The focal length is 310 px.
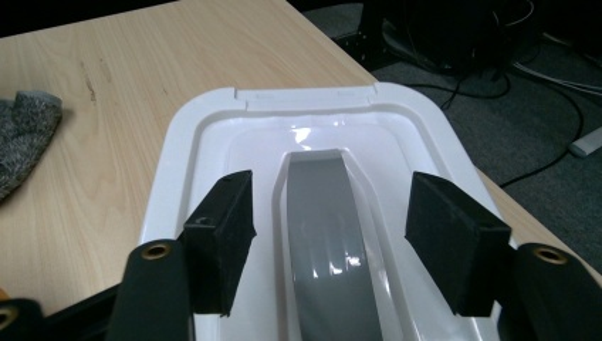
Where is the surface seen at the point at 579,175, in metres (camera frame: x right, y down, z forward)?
(1.127, 0.020, 1.238)

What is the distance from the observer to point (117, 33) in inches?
18.40

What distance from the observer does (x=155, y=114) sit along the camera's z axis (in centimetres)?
37.0

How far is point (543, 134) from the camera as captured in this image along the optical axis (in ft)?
4.48

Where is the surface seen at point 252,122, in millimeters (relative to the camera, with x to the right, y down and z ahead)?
(-30, -29, 190)

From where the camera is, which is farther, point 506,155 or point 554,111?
point 554,111

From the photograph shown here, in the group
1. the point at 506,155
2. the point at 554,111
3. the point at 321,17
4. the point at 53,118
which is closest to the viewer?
the point at 53,118

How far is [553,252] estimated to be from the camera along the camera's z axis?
0.07 m

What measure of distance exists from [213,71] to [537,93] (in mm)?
1739

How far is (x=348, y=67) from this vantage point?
441mm

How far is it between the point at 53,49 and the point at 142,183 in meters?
0.30

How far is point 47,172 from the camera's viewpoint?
31.4cm

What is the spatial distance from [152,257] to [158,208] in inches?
3.54

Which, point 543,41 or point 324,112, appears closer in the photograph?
point 324,112

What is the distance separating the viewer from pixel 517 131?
4.494 feet

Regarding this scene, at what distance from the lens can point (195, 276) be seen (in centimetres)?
7.1

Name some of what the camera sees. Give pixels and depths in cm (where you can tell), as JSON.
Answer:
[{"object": "lid", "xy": [213, 134], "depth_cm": 18.1}, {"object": "grey handle", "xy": [320, 283]}]

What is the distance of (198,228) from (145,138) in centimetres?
32.1
